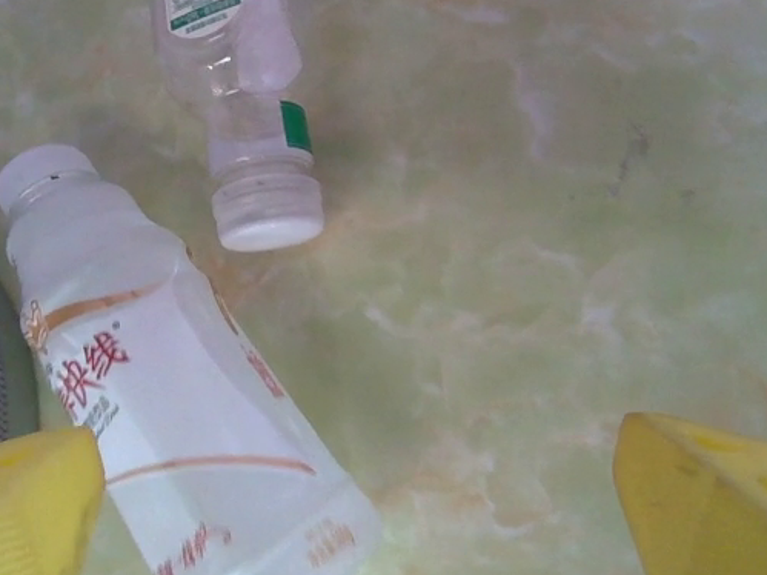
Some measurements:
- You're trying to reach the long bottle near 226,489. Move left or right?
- left
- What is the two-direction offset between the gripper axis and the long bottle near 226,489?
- 0.037 meters to the left, then 0.075 meters down
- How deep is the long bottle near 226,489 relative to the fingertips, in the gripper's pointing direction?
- 0.056 meters
